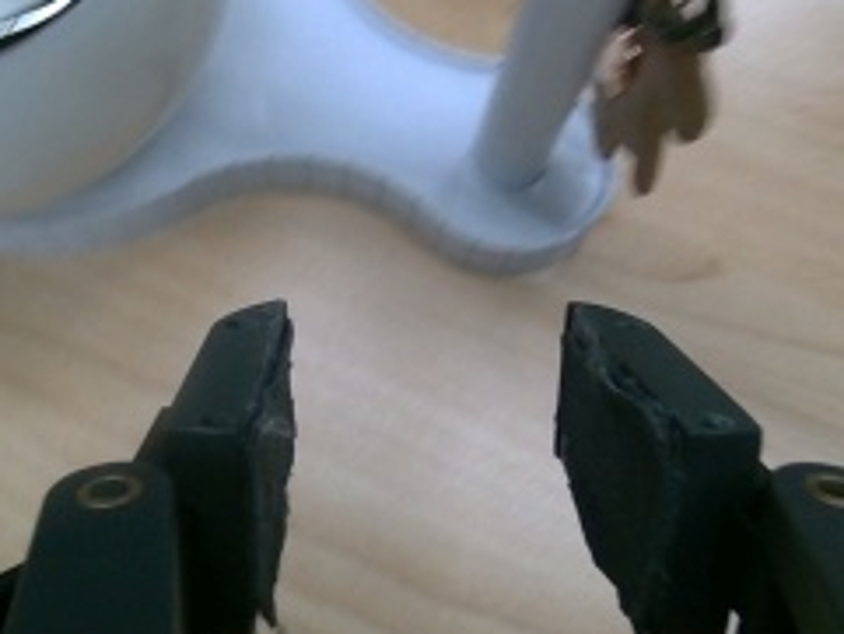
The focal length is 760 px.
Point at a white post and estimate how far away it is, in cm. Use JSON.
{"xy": [523, 103], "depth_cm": 17.2}
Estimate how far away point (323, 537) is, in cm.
18.5
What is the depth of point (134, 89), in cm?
15.2
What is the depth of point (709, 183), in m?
0.219
